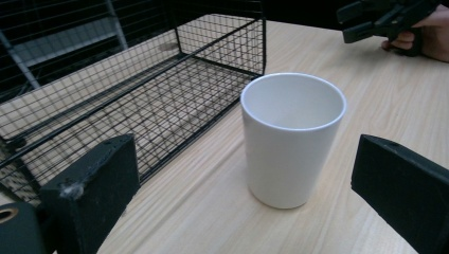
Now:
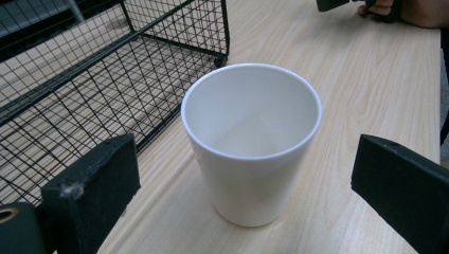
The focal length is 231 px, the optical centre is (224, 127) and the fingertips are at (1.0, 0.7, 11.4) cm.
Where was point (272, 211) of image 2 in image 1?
[300, 197]
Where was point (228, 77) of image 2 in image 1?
[272, 83]
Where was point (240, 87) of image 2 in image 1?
[280, 91]
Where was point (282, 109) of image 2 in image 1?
[312, 110]
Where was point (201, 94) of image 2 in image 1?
[248, 96]
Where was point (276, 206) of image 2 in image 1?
[304, 194]
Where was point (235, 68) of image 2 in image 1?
[279, 75]
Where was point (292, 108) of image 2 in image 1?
[322, 109]
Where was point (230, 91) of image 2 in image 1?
[271, 94]
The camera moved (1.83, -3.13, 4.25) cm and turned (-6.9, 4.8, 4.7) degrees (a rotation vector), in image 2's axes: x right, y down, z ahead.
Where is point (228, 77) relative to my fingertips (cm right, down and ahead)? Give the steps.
Same point in image 1: (272, 83)
Lens distortion: small
With the camera's turn undone = (272, 83) rotated by (6.9, -4.8, -4.7) degrees = (248, 51)
Parallax in y = 51 - 77 = -26 px
Pixels from centre = 51 - 127 = -76 px
Depth = (focal length · move down - pixels from centre · move ahead) / parallax = (231 · (-3.13) - (-76) · 4.25) / (-26) = (-723.03 - (-323)) / (-26) = -400.03 / (-26) = 15.4 cm
Right of the camera = (x - centre x) · depth / focal length = (228 - 224) · 15.4 / 231 = 0.3 cm
Down from the camera = (y - centre y) · depth / focal length = (77 - 127) · 15.4 / 231 = -3.3 cm
From the fingertips = (right, down, depth) - fingertips = (0.3, -3.3, 15.4) - (1.0, 0.7, 11.4) = (-0.7, -4.0, 4.0) cm
Would closing now pinch that exact spot? no
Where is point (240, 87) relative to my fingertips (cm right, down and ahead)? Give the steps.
Same point in image 1: (280, 91)
Lens distortion: small
With the camera's turn undone = (280, 91) rotated by (6.9, -4.8, -4.7) degrees = (257, 59)
Parallax in y = 59 - 87 = -28 px
Pixels from centre = 59 - 127 = -68 px
Depth = (focal length · move down - pixels from centre · move ahead) / parallax = (231 · (-3.13) - (-68) · 4.25) / (-28) = (-723.03 - (-289)) / (-28) = -434.03 / (-28) = 15.5 cm
Right of the camera = (x - centre x) · depth / focal length = (240 - 224) · 15.5 / 231 = 1.1 cm
Down from the camera = (y - centre y) · depth / focal length = (87 - 127) · 15.5 / 231 = -2.7 cm
From the fingertips = (right, down, depth) - fingertips = (1.1, -2.7, 15.5) - (1.0, 0.7, 11.4) = (0.1, -3.4, 4.1) cm
Would closing now pinch that exact spot? no
